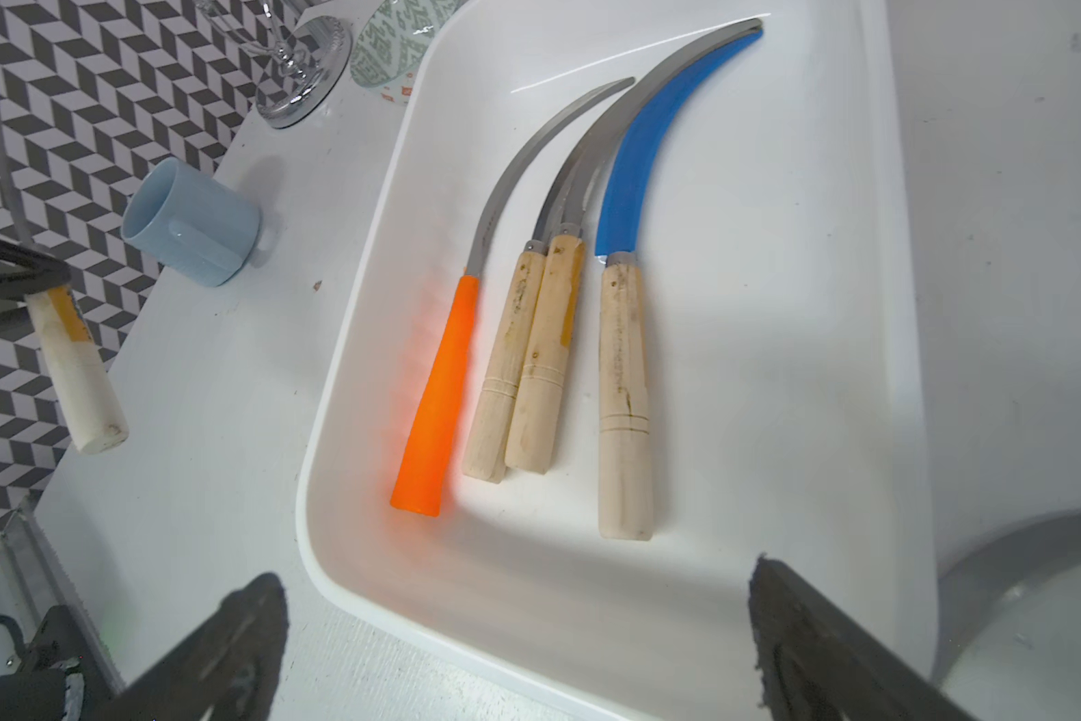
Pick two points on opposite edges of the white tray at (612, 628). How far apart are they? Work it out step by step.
Real size ~ 23.6 cm
Opposite edges: (340, 337), (912, 295)
Apparent size = sqrt((912 - 340)**2 + (337 - 295)**2) = 574 px
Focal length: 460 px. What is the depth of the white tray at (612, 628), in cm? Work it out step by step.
Distance = focal length * real size / apparent size = 460 * 23.6 / 574 = 18.9 cm
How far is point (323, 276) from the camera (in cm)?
39.6
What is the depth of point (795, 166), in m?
0.23
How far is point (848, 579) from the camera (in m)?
0.17
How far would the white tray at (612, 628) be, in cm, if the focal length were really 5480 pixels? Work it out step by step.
Distance = focal length * real size / apparent size = 5480 * 23.6 / 574 = 225.3 cm
